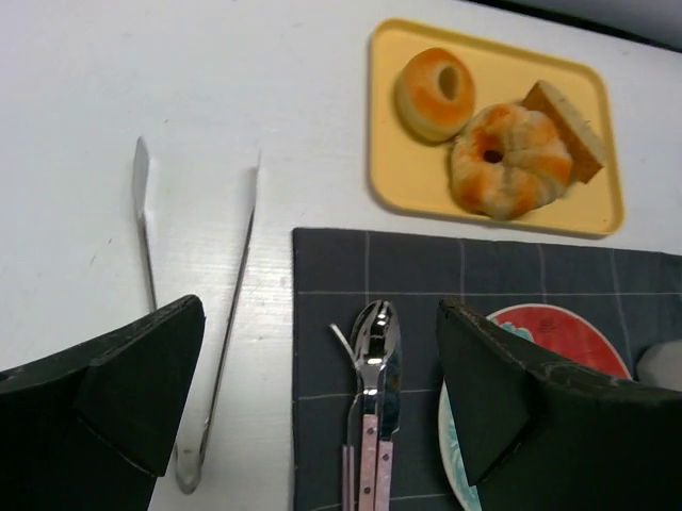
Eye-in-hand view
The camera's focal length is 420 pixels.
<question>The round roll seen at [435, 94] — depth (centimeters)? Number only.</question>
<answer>41</answer>
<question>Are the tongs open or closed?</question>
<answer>Open</answer>
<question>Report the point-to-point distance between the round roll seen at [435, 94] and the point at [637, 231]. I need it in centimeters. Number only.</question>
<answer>30</answer>
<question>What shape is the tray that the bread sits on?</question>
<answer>It is a rectangle with rounded corners.</answer>
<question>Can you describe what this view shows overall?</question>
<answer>A white tabletop holds a tray of bread, a pair of metal tongs, and a dark checked cloth with cutlery and a plate on it. Two black gripper fingers reach in from the left and right lower edges.</answer>
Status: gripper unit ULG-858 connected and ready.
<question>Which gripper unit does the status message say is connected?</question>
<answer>ULG-858</answer>
